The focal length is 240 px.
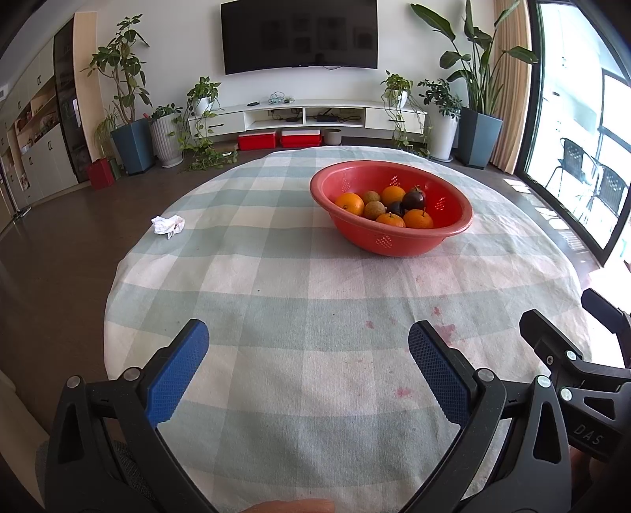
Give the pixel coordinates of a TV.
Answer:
(299, 35)

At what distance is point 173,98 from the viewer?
1.773m

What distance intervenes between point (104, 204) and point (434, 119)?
3.010 metres

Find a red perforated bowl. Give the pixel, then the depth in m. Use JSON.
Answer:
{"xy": [453, 205], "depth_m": 0.266}

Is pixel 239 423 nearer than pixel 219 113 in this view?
Yes

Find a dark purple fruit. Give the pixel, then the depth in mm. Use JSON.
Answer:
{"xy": [414, 200], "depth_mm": 280}

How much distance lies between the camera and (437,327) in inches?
7.47

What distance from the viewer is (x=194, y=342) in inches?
3.62

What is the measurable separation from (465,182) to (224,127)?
194.1 centimetres

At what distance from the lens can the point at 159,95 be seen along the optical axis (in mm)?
1713

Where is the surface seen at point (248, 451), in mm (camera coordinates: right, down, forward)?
(-39, 132, 118)

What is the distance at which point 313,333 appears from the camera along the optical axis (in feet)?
0.638

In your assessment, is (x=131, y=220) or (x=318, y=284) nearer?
(x=318, y=284)

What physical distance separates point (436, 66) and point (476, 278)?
95.01 inches

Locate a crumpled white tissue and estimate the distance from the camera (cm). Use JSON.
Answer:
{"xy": [169, 225], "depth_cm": 29.1}

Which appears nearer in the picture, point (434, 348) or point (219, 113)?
point (434, 348)

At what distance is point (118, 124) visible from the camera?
1699mm

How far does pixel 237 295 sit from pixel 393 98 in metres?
1.991

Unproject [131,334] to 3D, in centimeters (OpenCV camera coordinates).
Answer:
(-17.2, 8.0, 18.2)

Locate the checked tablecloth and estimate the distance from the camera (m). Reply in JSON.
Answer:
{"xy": [275, 276], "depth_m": 0.244}

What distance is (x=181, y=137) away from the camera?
1823 mm

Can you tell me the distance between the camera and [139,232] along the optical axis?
1240 millimetres
